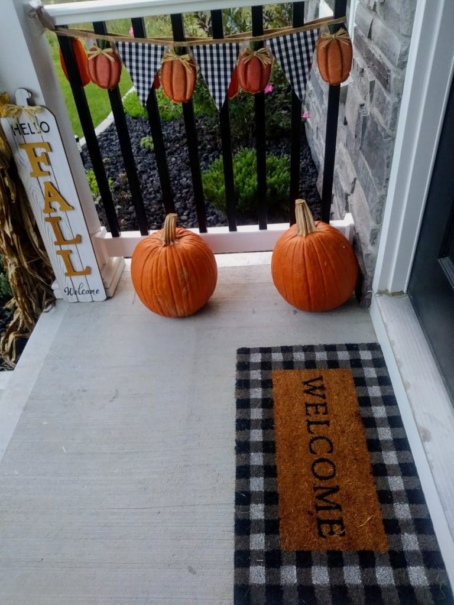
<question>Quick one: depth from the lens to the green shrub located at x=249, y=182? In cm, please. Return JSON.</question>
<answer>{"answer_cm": 279}</answer>
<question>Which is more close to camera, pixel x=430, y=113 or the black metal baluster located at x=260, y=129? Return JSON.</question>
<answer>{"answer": "pixel x=430, y=113"}</answer>
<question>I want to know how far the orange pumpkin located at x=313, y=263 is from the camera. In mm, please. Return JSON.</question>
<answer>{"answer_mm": 2149}</answer>
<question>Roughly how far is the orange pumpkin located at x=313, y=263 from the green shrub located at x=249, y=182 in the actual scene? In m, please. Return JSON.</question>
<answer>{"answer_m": 0.76}</answer>
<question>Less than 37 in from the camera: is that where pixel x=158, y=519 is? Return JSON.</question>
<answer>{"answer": false}</answer>
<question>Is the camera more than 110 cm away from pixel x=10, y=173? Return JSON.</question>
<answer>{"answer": true}</answer>
